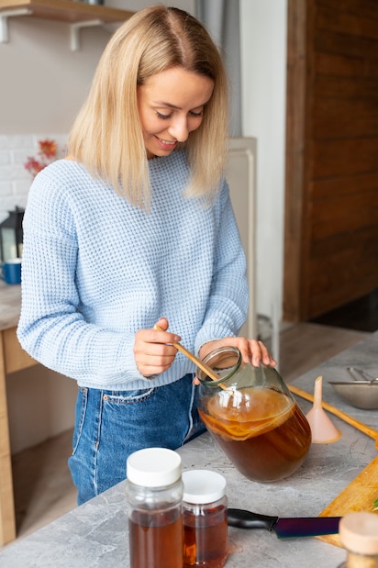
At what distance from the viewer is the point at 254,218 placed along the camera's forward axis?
3322 mm

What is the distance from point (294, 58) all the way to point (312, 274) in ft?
4.75

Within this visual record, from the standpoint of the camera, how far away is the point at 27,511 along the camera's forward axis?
2379 mm

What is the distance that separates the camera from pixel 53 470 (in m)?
2.68

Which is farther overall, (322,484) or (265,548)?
(322,484)

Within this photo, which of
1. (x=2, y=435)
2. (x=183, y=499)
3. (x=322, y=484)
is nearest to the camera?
(x=183, y=499)

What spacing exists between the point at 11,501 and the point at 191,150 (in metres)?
1.40

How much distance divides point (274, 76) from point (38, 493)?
2.97 m

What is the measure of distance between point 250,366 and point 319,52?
3.76 meters

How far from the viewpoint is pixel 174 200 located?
1298 millimetres

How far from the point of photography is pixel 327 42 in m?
4.33

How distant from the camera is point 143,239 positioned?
4.00ft

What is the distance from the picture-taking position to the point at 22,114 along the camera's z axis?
264 cm

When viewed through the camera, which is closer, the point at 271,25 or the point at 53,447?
the point at 53,447

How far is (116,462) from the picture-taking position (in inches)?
47.9

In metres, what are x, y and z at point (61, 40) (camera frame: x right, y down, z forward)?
(-0.53, -1.02, 2.78)

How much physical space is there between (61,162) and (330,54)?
144 inches

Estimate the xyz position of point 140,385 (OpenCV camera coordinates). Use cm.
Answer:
(-9, 19, 121)

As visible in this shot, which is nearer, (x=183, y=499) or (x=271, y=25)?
(x=183, y=499)

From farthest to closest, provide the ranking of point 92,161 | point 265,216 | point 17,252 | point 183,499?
point 265,216
point 17,252
point 92,161
point 183,499

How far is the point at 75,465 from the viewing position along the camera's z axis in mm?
1277

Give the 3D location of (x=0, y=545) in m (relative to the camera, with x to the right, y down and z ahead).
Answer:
(-0.62, 0.86, 2.18)

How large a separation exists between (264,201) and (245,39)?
3.43ft
